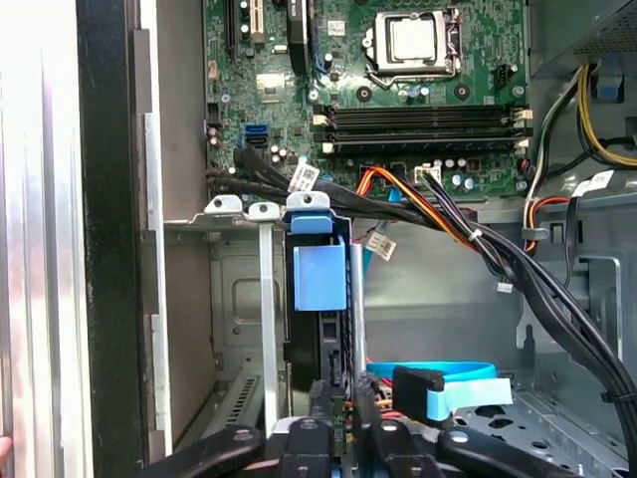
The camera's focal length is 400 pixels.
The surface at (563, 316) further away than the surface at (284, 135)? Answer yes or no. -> No.
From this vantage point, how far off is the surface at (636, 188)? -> 30.4cm, roughly.
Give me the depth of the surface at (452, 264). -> The camera is 32.0cm from the surface at (452, 264).
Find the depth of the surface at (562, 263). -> That's 24.3cm.
